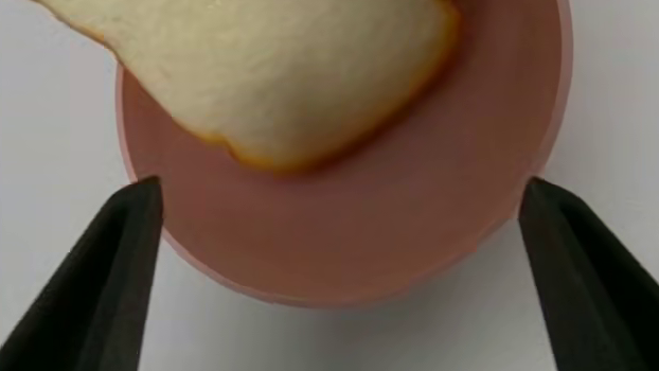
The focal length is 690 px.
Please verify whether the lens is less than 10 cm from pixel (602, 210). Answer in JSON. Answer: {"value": false}
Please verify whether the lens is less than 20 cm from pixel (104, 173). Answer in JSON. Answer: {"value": false}
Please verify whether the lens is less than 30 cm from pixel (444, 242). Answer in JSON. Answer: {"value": true}
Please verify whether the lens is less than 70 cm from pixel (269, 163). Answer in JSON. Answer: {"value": true}
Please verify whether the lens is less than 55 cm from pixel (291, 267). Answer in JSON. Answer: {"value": true}
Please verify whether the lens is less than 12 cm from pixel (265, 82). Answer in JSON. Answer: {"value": false}
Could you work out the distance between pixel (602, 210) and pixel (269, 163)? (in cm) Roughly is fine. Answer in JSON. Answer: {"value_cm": 13}
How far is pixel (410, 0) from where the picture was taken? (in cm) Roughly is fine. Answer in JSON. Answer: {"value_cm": 24}
